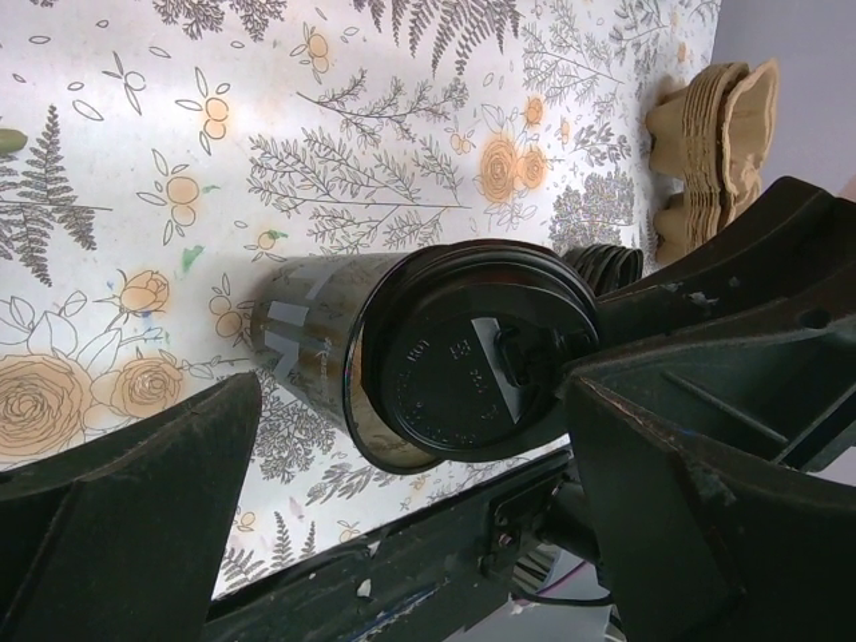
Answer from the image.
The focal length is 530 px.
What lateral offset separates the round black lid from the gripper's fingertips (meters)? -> About 0.020 m right.
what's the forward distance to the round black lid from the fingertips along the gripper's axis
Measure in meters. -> Close to 0.026 m.
